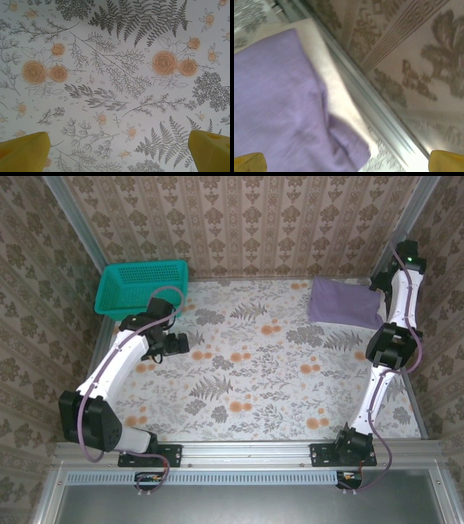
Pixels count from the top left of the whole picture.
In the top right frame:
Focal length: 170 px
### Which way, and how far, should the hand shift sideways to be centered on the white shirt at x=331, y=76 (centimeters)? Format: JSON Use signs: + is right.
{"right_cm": -1.8}

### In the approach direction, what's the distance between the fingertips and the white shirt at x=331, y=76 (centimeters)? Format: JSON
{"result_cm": 13.8}

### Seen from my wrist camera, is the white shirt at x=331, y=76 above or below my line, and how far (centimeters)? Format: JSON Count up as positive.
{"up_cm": 0.5}

